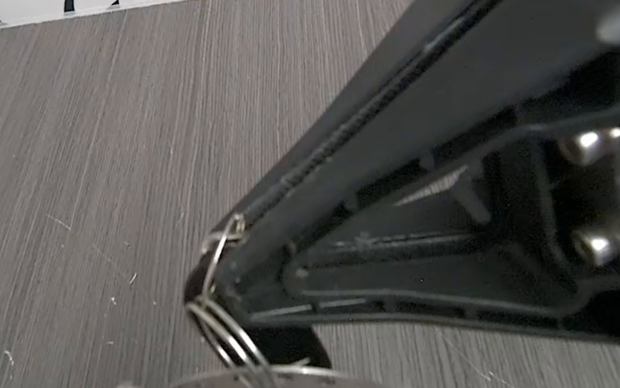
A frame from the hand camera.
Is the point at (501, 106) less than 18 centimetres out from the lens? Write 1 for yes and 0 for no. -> 1
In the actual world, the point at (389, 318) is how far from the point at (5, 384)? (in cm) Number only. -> 31
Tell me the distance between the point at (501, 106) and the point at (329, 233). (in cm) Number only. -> 4
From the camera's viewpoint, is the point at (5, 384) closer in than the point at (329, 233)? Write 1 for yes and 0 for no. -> 0
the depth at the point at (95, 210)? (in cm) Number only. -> 39
